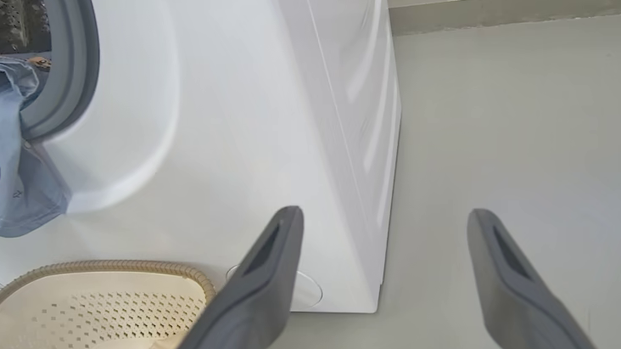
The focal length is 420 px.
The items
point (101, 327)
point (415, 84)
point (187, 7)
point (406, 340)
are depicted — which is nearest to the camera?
point (187, 7)

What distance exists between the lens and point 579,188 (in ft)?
1.781

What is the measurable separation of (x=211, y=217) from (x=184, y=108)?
5.12 inches

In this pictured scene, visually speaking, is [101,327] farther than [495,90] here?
No

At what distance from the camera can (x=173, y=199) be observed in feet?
1.307

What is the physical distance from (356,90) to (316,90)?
125 mm

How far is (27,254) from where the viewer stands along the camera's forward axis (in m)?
0.539

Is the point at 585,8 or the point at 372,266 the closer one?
the point at 372,266

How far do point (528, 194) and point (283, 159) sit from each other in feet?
1.336

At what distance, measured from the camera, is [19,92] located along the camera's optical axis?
0.385 m

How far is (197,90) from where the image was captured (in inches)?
11.86

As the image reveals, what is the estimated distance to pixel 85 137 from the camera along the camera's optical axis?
1.287 feet

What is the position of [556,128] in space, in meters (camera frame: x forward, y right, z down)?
(0.632, 0.406, -0.074)

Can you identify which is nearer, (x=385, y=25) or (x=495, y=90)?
(x=385, y=25)

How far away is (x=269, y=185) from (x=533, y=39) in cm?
76.4

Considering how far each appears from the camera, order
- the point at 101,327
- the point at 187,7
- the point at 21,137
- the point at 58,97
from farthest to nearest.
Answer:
the point at 101,327 > the point at 21,137 > the point at 58,97 > the point at 187,7

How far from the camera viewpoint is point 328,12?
0.326 m

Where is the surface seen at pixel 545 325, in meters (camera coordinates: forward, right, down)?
(0.066, 0.040, 0.026)

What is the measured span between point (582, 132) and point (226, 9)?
60.9 centimetres

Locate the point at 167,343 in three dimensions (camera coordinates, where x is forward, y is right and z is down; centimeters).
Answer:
(54.4, -17.0, 20.5)

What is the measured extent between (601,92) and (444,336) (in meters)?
0.524

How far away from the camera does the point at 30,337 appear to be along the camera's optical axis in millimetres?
539

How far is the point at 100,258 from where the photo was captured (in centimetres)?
51.4
